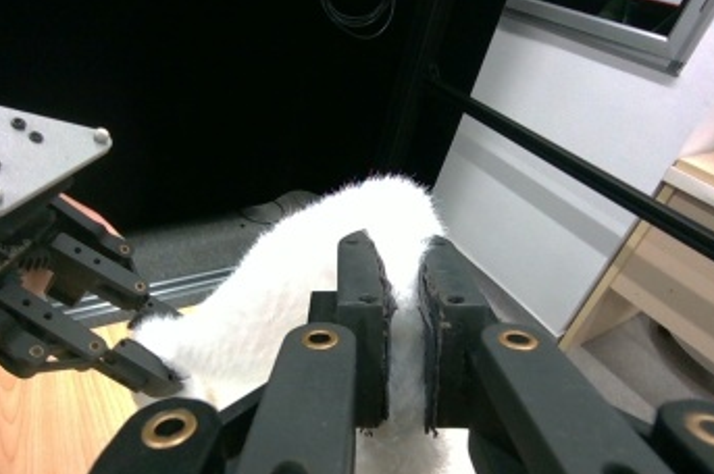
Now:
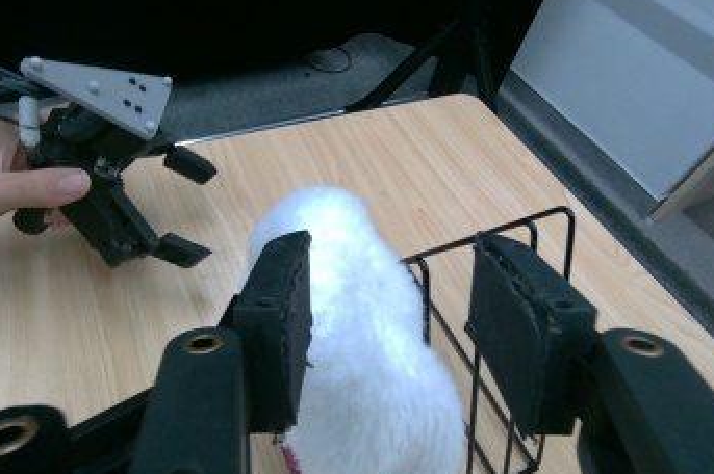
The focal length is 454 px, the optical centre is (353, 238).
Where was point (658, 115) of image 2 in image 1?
[545, 263]
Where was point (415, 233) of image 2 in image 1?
hidden
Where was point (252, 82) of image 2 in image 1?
[190, 232]
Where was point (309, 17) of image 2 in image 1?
[245, 178]
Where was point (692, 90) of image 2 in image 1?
[565, 244]
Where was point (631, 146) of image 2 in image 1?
[529, 289]
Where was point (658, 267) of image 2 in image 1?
hidden
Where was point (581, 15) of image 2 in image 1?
[475, 181]
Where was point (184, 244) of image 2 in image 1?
moved
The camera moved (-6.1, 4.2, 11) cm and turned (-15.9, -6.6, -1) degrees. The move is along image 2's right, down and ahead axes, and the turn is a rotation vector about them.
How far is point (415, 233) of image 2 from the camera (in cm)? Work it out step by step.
Match in image 1: hidden, so can't triangulate
Depth ≈ 43.8 cm
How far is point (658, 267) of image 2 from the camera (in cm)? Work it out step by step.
Match in image 1: hidden, so can't triangulate
Depth ≈ 126.4 cm
